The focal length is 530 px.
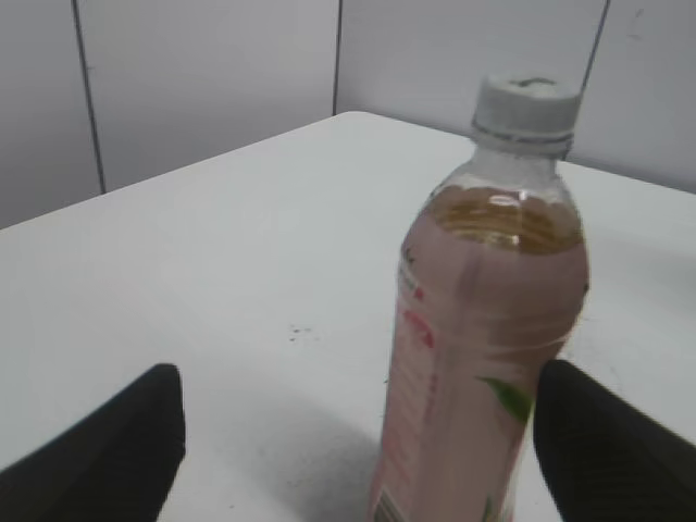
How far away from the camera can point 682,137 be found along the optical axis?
2.080ft

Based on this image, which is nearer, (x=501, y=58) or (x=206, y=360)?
(x=206, y=360)

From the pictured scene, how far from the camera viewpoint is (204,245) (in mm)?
445

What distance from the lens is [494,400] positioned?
0.16 metres

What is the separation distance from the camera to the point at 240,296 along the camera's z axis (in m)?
0.39

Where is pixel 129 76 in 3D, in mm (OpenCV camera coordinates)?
(-255, -195, 632)

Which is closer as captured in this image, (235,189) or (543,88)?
(543,88)

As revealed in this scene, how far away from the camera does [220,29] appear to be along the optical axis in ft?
2.32

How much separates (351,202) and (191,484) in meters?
0.36

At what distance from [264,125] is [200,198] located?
0.34 metres

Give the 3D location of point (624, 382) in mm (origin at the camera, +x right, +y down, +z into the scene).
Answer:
(183, 92, 357)

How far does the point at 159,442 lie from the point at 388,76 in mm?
794

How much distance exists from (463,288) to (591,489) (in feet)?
0.24

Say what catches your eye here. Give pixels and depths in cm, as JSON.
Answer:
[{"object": "bottle", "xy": [479, 360], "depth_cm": 15.9}]

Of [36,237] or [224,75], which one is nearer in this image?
[36,237]

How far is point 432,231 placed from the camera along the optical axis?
0.543ft

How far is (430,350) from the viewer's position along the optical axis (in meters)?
0.17

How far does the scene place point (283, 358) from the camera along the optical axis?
0.33 meters
